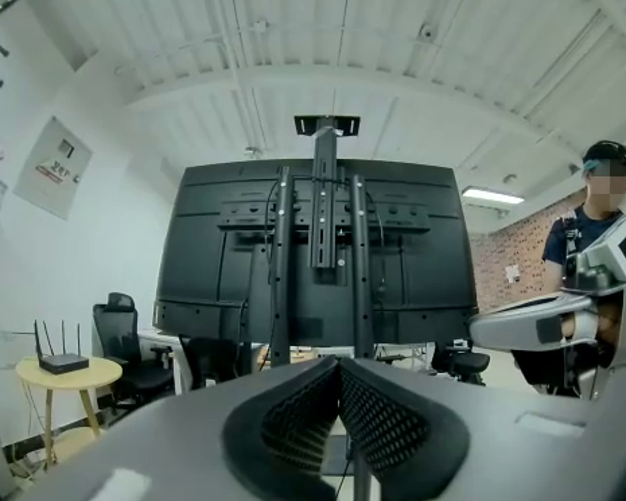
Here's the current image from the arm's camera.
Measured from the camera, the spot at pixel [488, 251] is 3.37 m away.
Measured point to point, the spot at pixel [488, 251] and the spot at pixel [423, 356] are 3.02 m apart.
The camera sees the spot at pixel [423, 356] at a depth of 1.99 m.
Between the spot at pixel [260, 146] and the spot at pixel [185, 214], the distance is 1.89 m.
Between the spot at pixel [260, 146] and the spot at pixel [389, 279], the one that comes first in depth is the spot at pixel [389, 279].
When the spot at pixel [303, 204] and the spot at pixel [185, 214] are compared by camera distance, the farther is the spot at pixel [185, 214].
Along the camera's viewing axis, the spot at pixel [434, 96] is 1.32 m out.
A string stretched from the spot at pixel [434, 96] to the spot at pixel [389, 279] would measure 1.76 m.
